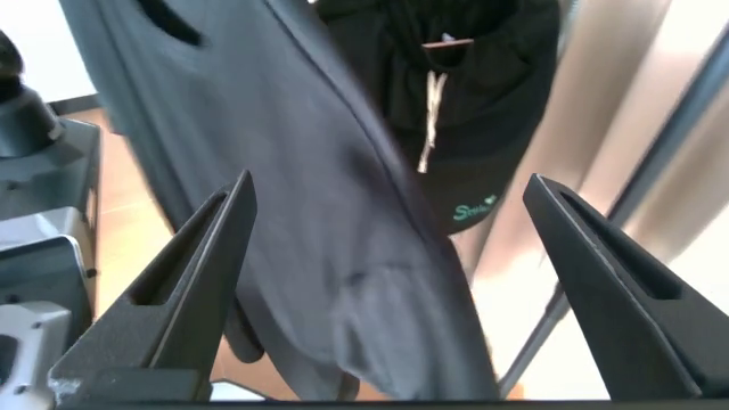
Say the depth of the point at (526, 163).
72.9 cm
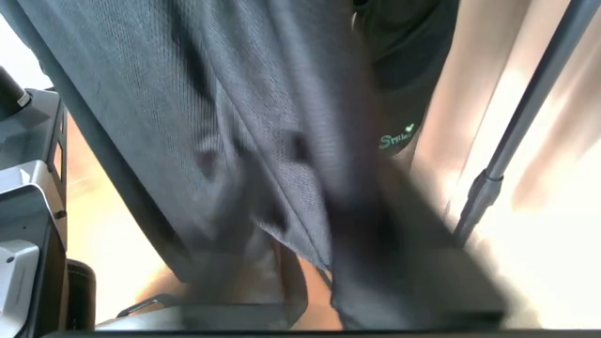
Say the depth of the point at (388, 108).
61.7 cm
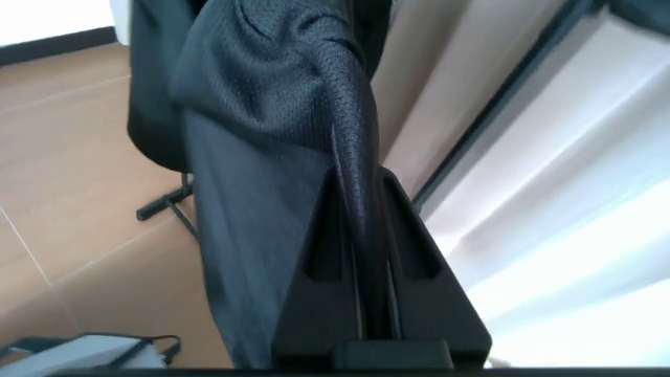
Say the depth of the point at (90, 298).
99.3 cm
